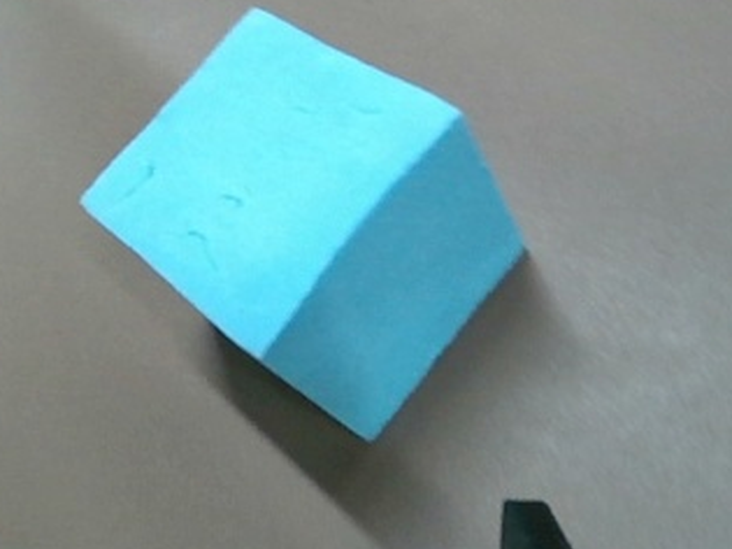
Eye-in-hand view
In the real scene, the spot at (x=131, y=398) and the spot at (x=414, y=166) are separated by 11.8 centimetres, point to point.
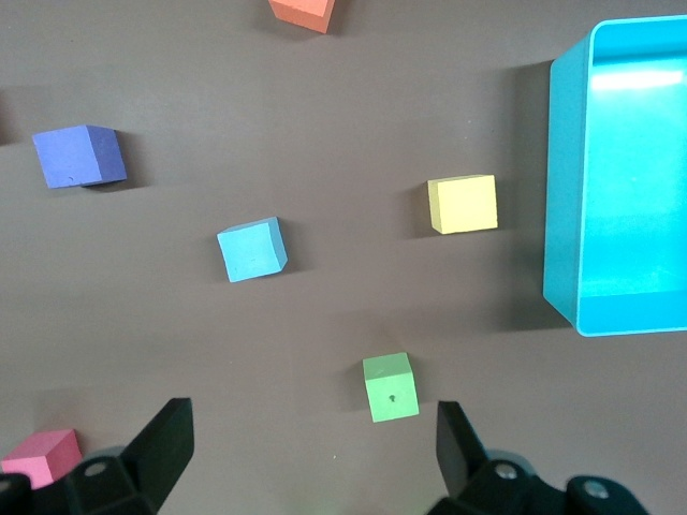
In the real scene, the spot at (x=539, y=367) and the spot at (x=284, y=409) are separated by 36.4 centimetres, point to point.
